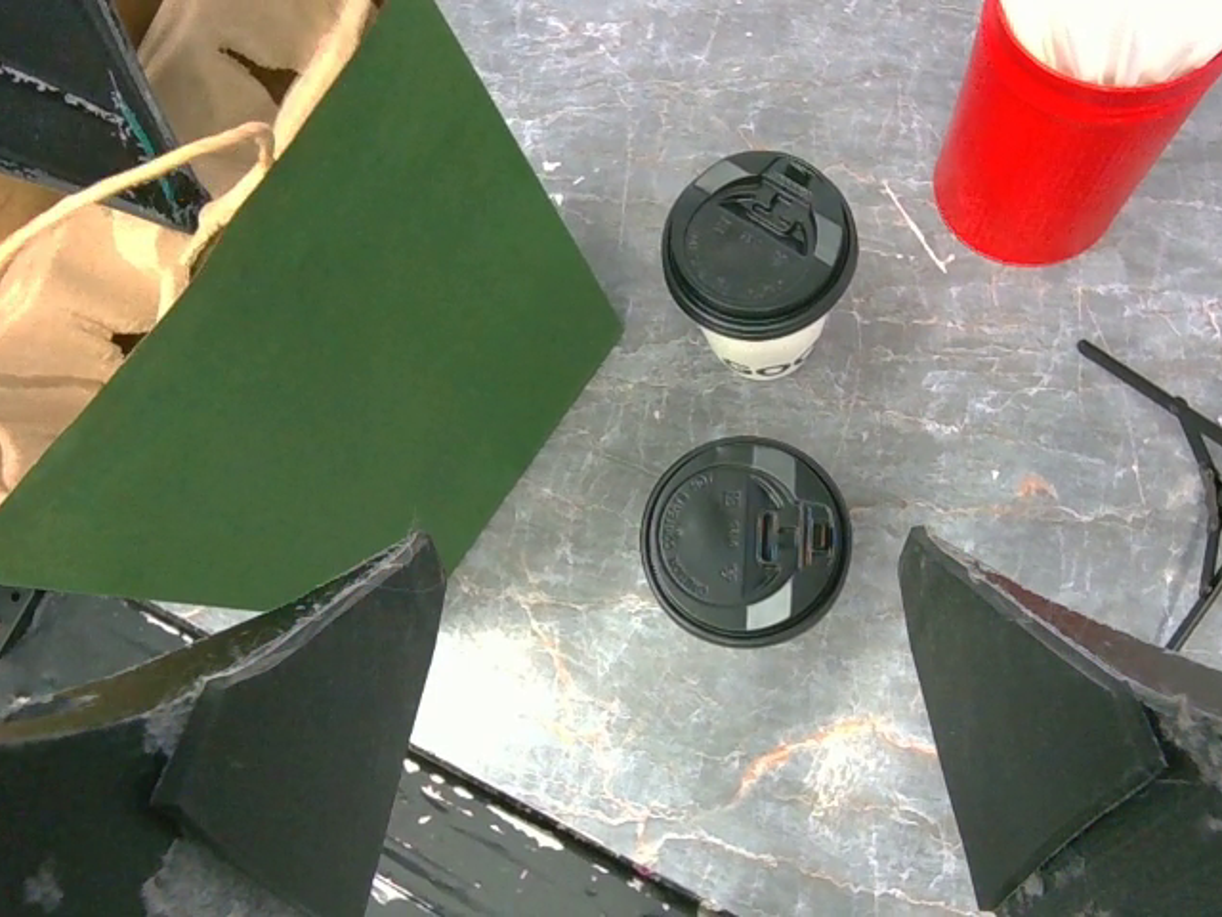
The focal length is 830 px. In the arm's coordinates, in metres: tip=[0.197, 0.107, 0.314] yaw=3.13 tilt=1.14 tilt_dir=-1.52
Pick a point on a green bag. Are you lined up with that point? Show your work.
Green bag: at (335, 402)
Going straight down, the gripper lands at: (736, 619)
Error right in the image ≈ -0.143 m
Error up in the image ≈ 0.076 m
Image right, in the arm's axes = (cos(yaw), sin(yaw)) = (cos(3.13), sin(3.13)) = (-1.000, 0.012)
Image up, in the arm's axes = (-sin(yaw), cos(yaw)) = (-0.012, -1.000)
Move = error right · image right + error up · image up = -0.143 · (-1.000, 0.012) + 0.076 · (-0.012, -1.000) = (0.142, -0.078) m
Goal = tip + move = (0.197, 0.107) + (0.142, -0.078) = (0.339, 0.029) m
Distance to move = √(0.142² + (-0.078)²) = 0.162 m
Lined up (within 0.02 m)? 0.162 ≥ 0.02, so no
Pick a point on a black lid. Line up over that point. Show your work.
Black lid: at (745, 520)
Going straight down, the gripper lands at: (736, 619)
Error right in the image ≈ 0.005 m
Error up in the image ≈ 0.040 m
Image right, in the arm's axes = (cos(yaw), sin(yaw)) = (cos(3.13), sin(3.13)) = (-1.000, 0.012)
Image up, in the arm's axes = (-sin(yaw), cos(yaw)) = (-0.012, -1.000)
Move = error right · image right + error up · image up = 0.005 · (-1.000, 0.012) + 0.040 · (-0.012, -1.000) = (-0.005, -0.040) m
Goal = tip + move = (0.197, 0.107) + (-0.005, -0.040) = (0.192, 0.067) m
Distance to move = √((-0.005)² + (-0.040)²) = 0.040 m
Lined up before the move (within 0.02 m)? 0.040 ≥ 0.02, so no
